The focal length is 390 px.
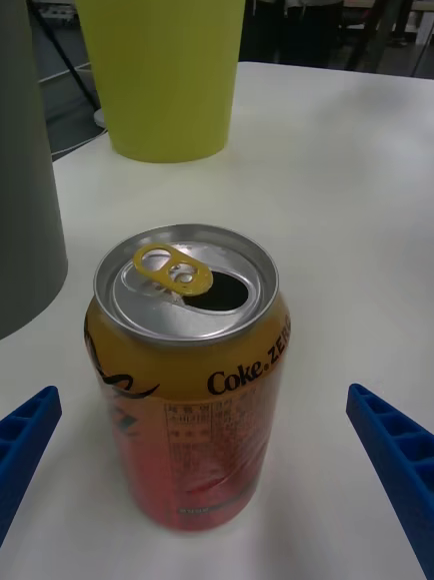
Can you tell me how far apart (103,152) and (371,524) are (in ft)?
1.569

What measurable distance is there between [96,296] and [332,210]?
33.1 cm

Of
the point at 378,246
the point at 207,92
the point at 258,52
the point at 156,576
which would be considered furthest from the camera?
the point at 258,52

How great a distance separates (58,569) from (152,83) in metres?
0.414

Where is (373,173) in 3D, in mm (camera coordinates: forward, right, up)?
(464, 184, 137)

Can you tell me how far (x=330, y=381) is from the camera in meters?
0.239

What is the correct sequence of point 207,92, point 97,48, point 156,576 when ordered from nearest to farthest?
1. point 156,576
2. point 97,48
3. point 207,92

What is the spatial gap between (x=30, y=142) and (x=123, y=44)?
0.725ft

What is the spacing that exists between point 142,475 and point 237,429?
49mm

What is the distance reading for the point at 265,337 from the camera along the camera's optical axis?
4.37 inches

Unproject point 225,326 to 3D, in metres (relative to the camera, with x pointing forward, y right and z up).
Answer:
(0.107, 0.002, -0.010)

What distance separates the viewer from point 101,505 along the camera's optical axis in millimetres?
182

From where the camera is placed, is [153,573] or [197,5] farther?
[197,5]

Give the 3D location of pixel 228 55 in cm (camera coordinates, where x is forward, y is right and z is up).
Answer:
(43.1, 1.3, 26.0)

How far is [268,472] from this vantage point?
7.73 inches

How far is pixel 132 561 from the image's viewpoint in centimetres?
16.6

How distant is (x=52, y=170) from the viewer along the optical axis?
0.265 meters

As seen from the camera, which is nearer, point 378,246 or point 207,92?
point 378,246

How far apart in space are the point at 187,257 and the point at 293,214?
286 mm

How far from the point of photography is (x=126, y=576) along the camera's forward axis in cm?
16.2

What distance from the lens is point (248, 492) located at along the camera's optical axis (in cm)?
17.3

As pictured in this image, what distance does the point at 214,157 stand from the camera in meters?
0.490

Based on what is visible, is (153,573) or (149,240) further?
(153,573)
